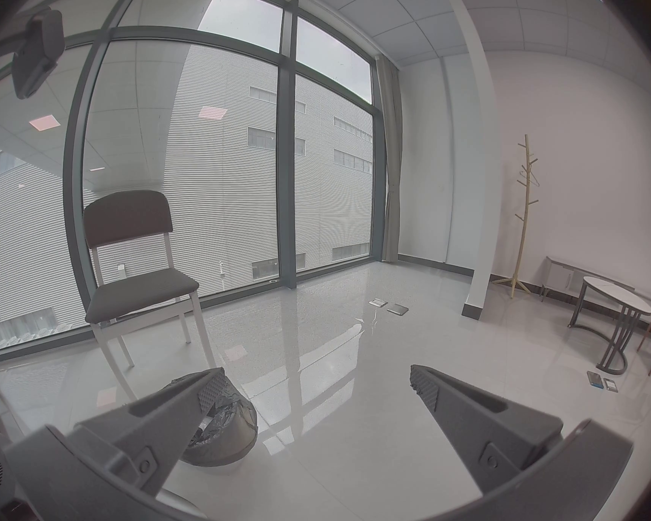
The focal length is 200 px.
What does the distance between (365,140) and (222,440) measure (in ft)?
9.398

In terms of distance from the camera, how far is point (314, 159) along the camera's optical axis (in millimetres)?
1791

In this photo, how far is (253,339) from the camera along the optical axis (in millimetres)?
972

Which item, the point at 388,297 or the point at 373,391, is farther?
the point at 388,297

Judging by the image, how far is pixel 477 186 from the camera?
1913 millimetres

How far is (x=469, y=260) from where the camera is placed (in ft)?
6.988

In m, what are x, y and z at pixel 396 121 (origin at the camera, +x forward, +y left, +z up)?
(2.229, -0.953, 1.847)

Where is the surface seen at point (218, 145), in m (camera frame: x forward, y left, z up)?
(1.185, 0.754, 0.842)

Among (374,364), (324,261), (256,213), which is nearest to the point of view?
(374,364)

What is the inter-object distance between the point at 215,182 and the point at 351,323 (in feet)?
4.382

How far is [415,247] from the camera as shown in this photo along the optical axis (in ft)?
8.537

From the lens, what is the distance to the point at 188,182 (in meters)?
1.096

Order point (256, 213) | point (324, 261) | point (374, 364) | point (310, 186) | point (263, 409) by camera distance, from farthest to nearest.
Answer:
point (324, 261)
point (310, 186)
point (256, 213)
point (374, 364)
point (263, 409)

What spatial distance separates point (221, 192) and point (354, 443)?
5.197ft

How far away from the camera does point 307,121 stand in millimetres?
1646

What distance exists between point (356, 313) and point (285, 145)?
4.566 ft

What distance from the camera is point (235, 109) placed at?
1199 mm

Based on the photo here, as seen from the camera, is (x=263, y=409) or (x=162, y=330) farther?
(x=162, y=330)

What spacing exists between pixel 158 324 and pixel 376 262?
97.30 inches

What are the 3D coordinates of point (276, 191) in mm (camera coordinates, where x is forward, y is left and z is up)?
(1597, 413, 588)

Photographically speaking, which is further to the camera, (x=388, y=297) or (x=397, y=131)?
(x=397, y=131)

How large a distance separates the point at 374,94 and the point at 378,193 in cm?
143.7

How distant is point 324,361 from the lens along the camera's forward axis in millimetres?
840
